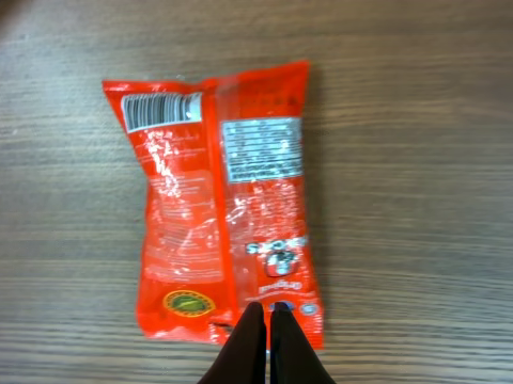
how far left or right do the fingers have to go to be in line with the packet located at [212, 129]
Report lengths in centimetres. left by 2.8
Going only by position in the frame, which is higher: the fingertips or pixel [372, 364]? the fingertips
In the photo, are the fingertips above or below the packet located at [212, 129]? below
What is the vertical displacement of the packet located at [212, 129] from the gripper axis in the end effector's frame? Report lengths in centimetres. up by 2.7
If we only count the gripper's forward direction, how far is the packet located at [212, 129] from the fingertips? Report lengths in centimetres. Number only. 10.0
